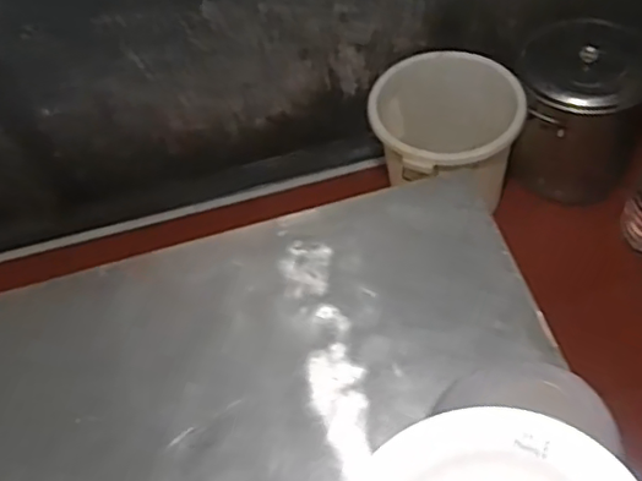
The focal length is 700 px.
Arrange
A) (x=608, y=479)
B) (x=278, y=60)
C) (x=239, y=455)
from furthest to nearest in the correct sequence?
(x=278, y=60), (x=239, y=455), (x=608, y=479)

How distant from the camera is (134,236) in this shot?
2.156 meters

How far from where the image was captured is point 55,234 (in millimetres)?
2264

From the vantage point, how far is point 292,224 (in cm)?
102.6

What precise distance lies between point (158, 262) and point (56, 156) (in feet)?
3.956

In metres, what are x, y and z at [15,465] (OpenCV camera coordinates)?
(-0.356, 0.270, 0.857)

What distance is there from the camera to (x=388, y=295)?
909 millimetres

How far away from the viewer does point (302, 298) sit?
92.2 cm

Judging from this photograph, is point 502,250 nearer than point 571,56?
Yes

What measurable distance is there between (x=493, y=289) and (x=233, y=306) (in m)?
0.342

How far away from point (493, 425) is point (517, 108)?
130.3 cm

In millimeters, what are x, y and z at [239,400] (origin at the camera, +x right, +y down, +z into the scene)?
(-96, 199, 857)

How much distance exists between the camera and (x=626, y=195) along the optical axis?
1.949m

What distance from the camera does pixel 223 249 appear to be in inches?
39.23

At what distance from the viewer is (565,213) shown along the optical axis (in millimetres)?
1910

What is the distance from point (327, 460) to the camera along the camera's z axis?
2.543 feet

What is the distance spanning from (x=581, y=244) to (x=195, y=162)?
1138mm

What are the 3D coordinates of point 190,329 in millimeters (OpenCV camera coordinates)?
(-164, 120, 928)

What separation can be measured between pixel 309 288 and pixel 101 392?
28.9cm

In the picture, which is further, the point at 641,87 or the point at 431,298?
the point at 641,87

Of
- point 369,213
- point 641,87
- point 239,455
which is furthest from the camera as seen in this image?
point 641,87

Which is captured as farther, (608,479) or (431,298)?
(431,298)

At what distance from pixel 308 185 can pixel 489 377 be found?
152.3 centimetres
